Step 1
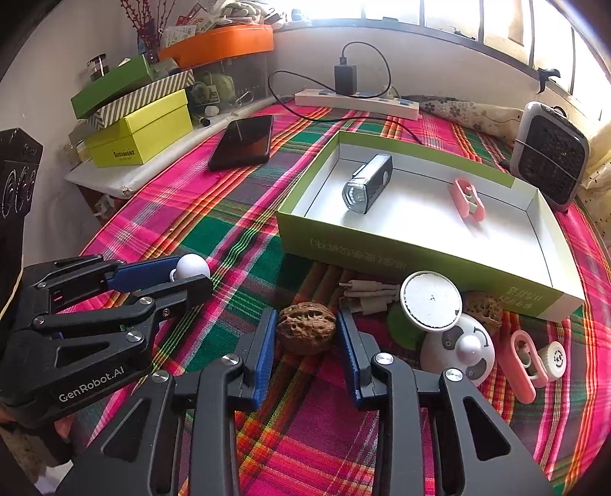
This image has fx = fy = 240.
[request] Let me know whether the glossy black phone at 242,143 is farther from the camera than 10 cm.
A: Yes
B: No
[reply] A
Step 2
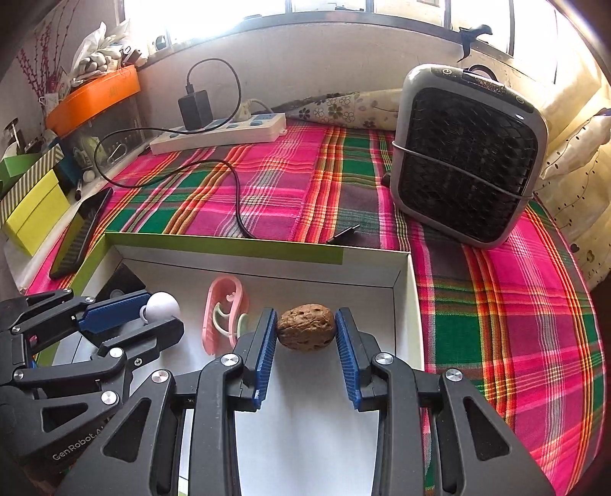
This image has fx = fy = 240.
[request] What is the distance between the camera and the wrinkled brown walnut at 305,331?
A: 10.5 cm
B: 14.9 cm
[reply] A
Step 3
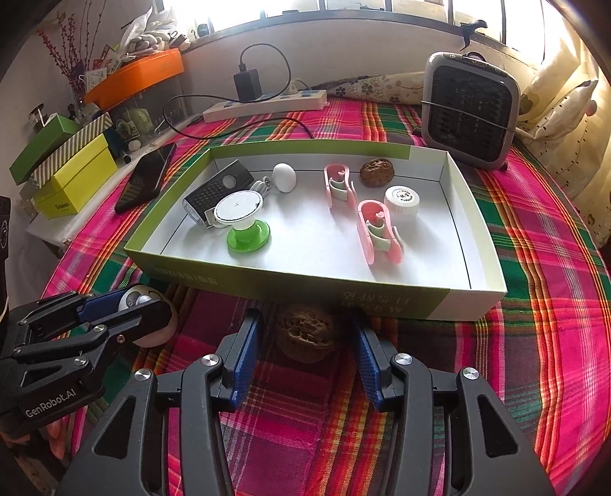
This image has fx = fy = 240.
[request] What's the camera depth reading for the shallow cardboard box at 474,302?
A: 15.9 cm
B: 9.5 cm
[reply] B
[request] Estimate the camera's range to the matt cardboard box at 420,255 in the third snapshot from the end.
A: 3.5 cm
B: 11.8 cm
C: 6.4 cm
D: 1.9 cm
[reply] B
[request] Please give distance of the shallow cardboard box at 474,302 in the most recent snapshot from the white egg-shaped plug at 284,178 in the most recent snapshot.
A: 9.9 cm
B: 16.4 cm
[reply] B
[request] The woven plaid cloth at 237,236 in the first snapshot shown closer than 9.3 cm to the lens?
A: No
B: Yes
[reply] A
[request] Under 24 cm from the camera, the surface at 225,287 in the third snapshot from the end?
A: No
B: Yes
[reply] B
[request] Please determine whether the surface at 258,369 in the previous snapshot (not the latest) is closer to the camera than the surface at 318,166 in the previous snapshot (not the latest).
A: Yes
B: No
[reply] A
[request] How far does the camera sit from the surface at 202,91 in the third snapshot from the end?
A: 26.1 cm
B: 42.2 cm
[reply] B
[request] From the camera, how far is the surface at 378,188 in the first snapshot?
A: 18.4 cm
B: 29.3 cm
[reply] A
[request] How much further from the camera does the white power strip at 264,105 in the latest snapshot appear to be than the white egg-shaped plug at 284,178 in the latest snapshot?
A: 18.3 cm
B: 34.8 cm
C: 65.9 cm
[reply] A
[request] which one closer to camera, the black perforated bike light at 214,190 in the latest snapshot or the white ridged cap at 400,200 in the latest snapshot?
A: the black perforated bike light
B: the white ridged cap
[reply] B
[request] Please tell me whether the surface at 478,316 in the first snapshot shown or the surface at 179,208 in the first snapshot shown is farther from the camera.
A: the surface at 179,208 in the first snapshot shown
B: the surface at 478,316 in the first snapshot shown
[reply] A
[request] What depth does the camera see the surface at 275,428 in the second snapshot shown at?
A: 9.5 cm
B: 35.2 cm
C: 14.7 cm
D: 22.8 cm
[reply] A
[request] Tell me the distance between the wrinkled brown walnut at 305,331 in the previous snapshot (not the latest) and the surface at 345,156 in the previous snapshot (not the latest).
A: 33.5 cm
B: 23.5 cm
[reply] B
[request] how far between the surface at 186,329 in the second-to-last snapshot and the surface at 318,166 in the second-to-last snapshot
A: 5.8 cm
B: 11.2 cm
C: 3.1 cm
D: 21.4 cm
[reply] D
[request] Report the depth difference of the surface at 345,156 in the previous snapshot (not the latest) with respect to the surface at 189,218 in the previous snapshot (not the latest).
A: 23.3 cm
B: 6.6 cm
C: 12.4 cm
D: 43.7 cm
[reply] B
